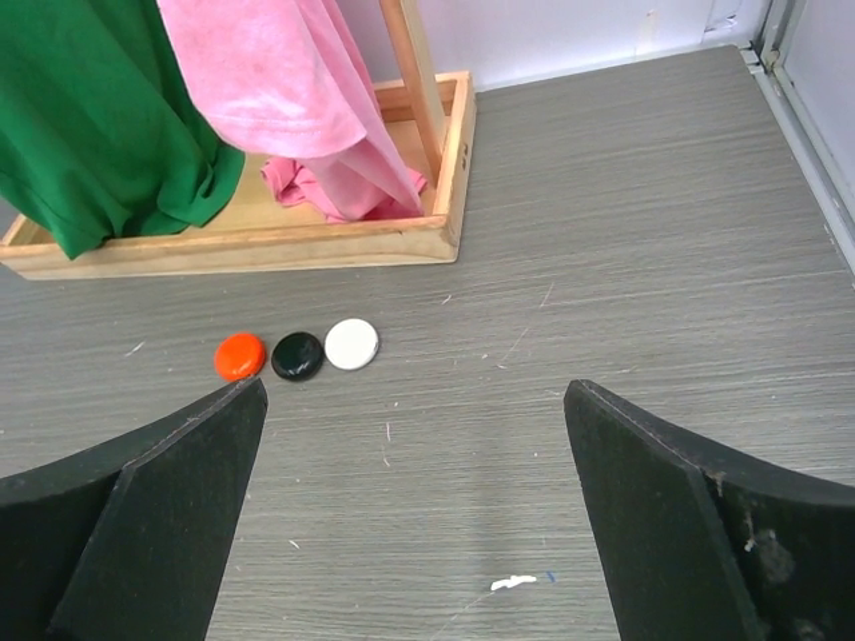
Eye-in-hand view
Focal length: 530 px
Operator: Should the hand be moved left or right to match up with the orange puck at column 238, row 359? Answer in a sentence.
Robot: For alignment with the orange puck at column 238, row 359, the direction of travel is left.
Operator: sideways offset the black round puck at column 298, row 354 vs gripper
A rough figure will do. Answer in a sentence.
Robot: The left/right gap between the gripper fingers and the black round puck at column 298, row 354 measures 0.11 m to the left.
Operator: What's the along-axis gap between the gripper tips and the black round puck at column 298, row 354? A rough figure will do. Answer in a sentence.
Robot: The axial distance from the jaws to the black round puck at column 298, row 354 is 0.21 m.
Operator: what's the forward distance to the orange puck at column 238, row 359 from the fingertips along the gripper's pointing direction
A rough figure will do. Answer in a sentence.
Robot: Looking down the gripper's axis, the fingertips are behind the orange puck at column 238, row 359 by 0.21 m.
